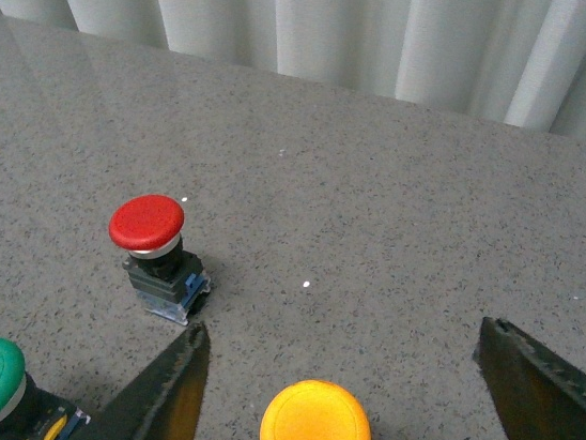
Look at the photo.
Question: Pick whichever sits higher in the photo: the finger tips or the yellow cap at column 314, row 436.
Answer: The finger tips.

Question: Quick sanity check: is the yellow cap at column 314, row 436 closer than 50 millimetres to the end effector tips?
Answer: No.

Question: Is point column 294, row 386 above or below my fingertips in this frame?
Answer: Below.

